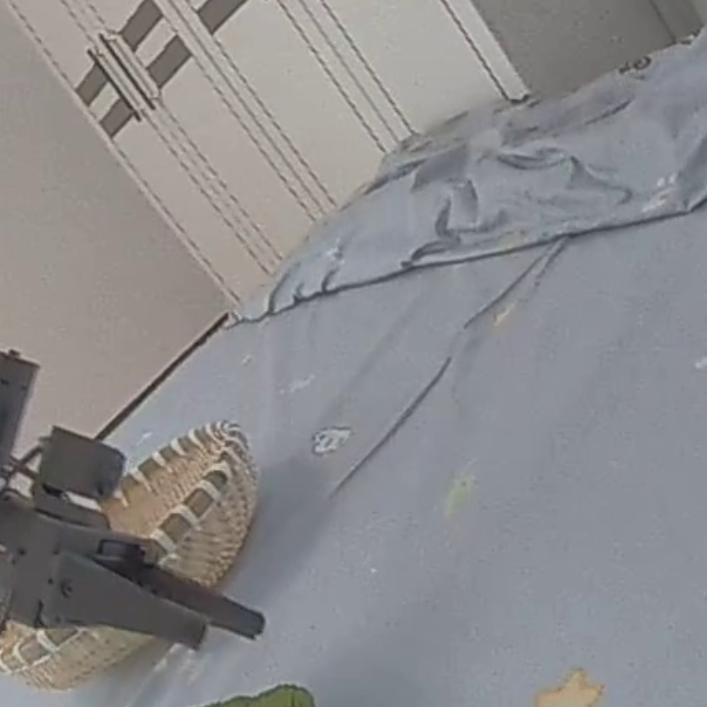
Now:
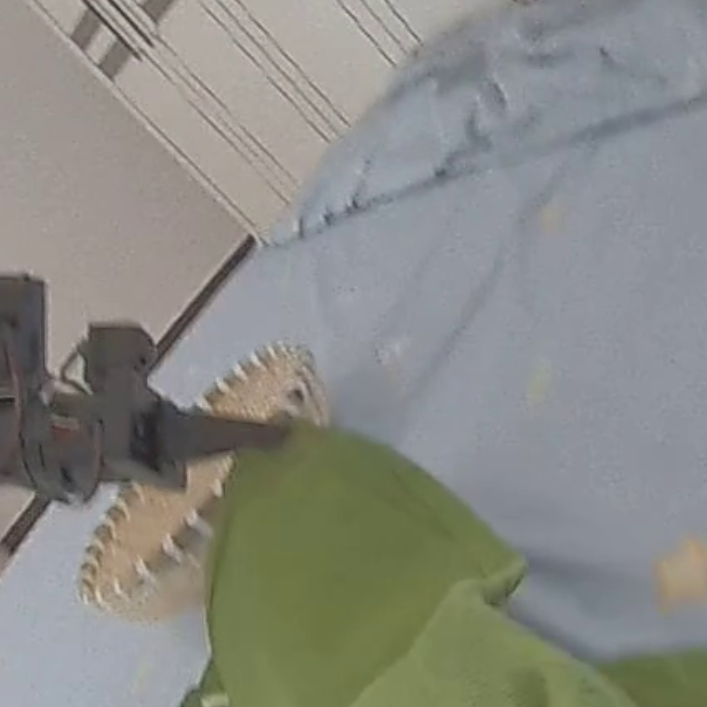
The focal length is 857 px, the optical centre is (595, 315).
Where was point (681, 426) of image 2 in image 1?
[589, 555]
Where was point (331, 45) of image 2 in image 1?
[327, 129]
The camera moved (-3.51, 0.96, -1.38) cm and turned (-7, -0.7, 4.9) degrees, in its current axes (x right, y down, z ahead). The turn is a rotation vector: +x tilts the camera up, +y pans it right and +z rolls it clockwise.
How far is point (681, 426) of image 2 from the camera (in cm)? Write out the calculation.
In image 1: (589, 555)
Lens distortion: small
Without the rotation = (589, 555) rotated by (7, 0.7, -4.9) degrees = (615, 445)
Shift in x = 615 − 681 = -66 px
Pixels from centre = 615 − 595 = 20 px
Depth = (focal length × move right − pixels from centre × move ahead) / shift = (857 × (-3.51) − 20 × (-1.38)) / (-66) = (-3008.07 − (-27.6)) / (-66) = -2980.47 / (-66) = 45.2 cm
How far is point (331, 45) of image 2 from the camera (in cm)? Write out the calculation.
In image 1: (327, 129)
Lens distortion: too large to triangulate
Estimated depth ≈ 178.8 cm
